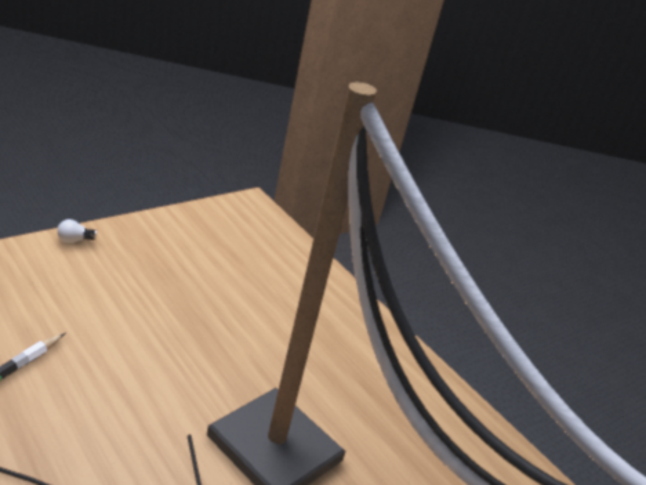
How far is point (238, 162) from where the picture was taken? Answer in a sentence.
The photo places point (238, 162) at a depth of 281.4 centimeters.
Is the bulb at pixel (75, 232) farther from the camera than point (293, 449), or is it the other way around? Answer in a sentence.
Between point (293, 449) and the bulb at pixel (75, 232), the one that lies farther from the camera is the bulb at pixel (75, 232).
Which has more distance from the camera: point (268, 314) or point (320, 47)? Answer in a sentence.
Of point (320, 47) and point (268, 314), the camera is farther from point (320, 47).
